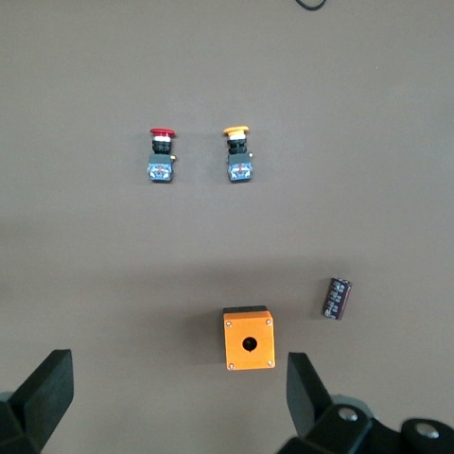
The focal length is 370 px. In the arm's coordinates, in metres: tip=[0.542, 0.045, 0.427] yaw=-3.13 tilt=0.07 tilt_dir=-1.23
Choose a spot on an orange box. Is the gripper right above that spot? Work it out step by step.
Orange box: pixel (248, 323)
Where the gripper would land: (204, 252)
Error right in the picture ≈ 0.064 m
Error up in the picture ≈ -0.100 m
Picture right, in the arm's axes = (cos(yaw), sin(yaw)) = (cos(-3.13), sin(-3.13)) = (-1.000, -0.012)
Picture up, in the arm's axes = (-sin(yaw), cos(yaw)) = (0.012, -1.000)
Move = error right * picture right + error up * picture up = 0.064 * (-1.000, -0.012) + (-0.100) * (0.012, -1.000) = (-0.065, 0.099) m
New position = tip + move = (0.542, 0.045) + (-0.065, 0.099) = (0.477, 0.144) m
Distance to move = sqrt((-0.065)^2 + 0.099^2) = 0.118 m
Lined up (within 0.02 m)? 0.118 >= 0.02, so no
